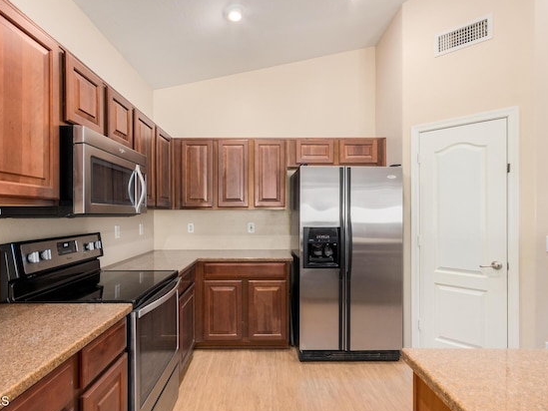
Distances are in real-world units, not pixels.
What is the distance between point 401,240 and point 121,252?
252 centimetres

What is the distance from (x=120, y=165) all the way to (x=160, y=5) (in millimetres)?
1291

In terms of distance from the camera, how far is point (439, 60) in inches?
106

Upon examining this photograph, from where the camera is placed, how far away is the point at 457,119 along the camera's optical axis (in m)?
2.57

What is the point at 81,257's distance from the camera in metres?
1.83

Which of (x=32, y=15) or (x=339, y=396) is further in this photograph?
(x=339, y=396)

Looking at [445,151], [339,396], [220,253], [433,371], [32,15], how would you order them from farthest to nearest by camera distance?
[220,253], [445,151], [339,396], [32,15], [433,371]

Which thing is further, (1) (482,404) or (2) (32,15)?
(2) (32,15)

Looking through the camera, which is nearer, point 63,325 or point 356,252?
point 63,325

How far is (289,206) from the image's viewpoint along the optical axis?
3.36m

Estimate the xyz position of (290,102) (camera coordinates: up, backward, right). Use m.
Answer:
(1.23, -3.53, 0.19)

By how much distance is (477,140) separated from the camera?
8.19ft

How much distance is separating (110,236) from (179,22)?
1836mm

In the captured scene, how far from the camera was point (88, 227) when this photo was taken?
2.08 metres

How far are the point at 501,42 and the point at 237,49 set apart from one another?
223 centimetres

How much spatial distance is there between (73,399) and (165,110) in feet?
10.2

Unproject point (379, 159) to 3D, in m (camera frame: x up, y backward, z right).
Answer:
(0.50, -3.26, 1.13)

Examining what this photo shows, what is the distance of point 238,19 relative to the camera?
2.46 metres

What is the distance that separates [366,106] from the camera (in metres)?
3.54

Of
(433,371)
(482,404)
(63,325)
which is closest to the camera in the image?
(482,404)

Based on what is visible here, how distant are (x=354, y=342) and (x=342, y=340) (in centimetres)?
11

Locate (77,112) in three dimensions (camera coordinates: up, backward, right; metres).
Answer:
(0.47, -1.45, -1.00)

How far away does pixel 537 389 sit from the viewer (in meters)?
0.79
